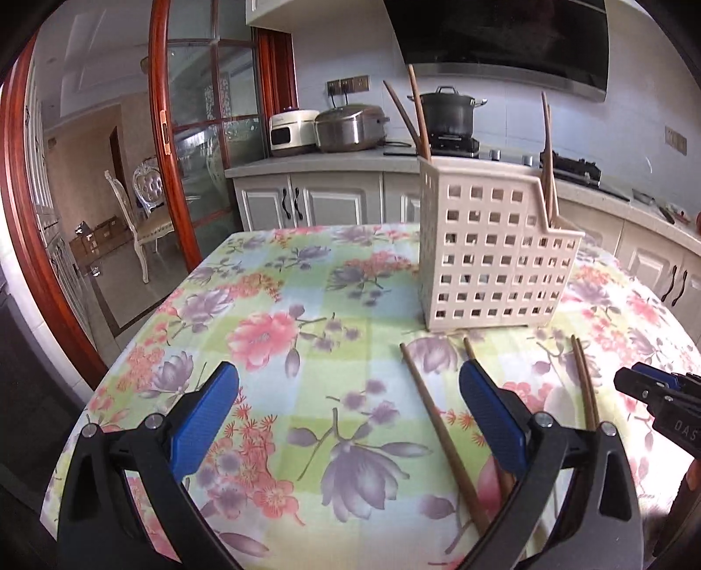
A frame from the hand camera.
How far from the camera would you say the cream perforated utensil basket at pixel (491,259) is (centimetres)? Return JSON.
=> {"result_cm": 19.7}
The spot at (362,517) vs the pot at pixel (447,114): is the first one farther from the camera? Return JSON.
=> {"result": false}
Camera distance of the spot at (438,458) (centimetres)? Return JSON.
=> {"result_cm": 14.4}
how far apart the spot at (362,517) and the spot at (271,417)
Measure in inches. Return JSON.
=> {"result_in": 3.9}
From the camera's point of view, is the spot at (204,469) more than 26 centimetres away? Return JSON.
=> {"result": false}
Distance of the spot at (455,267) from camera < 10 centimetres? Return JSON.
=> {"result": false}
